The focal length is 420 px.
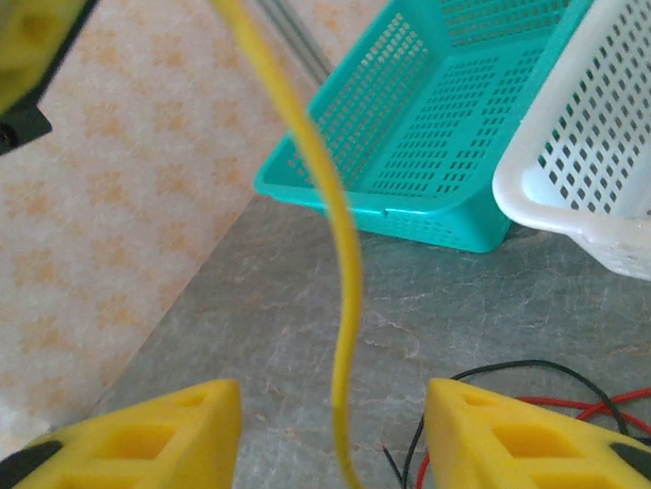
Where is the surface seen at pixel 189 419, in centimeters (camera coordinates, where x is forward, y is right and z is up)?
(7.3, -2.4, -3.0)

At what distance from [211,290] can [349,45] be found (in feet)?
1.50

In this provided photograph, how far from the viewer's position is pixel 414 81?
522mm

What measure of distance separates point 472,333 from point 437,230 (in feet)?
0.27

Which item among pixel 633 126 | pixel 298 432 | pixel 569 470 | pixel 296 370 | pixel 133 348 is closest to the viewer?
pixel 569 470

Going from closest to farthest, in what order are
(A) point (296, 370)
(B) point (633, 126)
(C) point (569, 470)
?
(C) point (569, 470) < (B) point (633, 126) < (A) point (296, 370)

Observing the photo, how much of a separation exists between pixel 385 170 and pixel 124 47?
413mm

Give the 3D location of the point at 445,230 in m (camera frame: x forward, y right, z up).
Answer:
(0.311, 0.090, 0.010)

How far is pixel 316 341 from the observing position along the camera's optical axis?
0.39 meters

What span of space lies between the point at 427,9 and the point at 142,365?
1.927 feet

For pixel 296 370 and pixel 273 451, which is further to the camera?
pixel 296 370

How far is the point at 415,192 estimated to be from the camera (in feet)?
1.40

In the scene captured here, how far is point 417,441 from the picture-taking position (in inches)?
11.08

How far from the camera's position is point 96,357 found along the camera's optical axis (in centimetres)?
63.0

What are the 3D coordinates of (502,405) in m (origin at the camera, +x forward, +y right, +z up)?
(0.076, 0.033, -0.030)

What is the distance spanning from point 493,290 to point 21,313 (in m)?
0.59

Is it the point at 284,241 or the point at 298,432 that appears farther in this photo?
the point at 284,241

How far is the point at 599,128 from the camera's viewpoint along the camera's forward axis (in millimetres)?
267

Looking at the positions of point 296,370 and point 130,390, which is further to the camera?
point 130,390

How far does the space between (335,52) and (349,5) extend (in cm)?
11.0

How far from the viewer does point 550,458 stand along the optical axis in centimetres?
6.0

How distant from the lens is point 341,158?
18.67 inches

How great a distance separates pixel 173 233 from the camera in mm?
670
